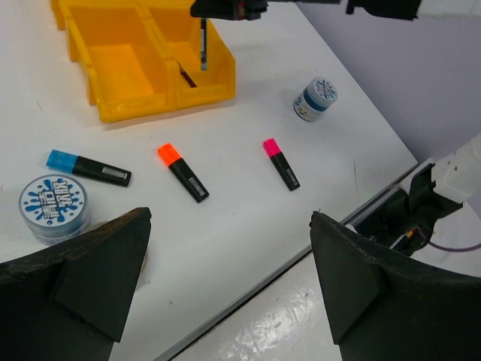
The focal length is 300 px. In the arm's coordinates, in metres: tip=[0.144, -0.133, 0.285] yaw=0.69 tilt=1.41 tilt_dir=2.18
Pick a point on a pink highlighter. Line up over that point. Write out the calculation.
Pink highlighter: pixel (271, 147)
Going straight down, the gripper lands at: (146, 293)
Offset right in the image ≈ 0.182 m
Offset up in the image ≈ 0.267 m
Image right, in the arm's axes = (cos(yaw), sin(yaw)) = (cos(0.69), sin(0.69)) = (0.771, 0.637)
Image up, in the arm's axes = (-sin(yaw), cos(yaw)) = (-0.637, 0.771)
Move = offset right × image right + offset up × image up = 0.182 × (0.771, 0.637) + 0.267 × (-0.637, 0.771) = (-0.030, 0.322) m
Goal = tip + move = (0.144, -0.133) + (-0.030, 0.322) = (0.114, 0.189) m
Length of the move = √((-0.030)² + 0.322²) = 0.323 m
Already lined up (within 0.02 m)? 0.323 ≥ 0.02, so no
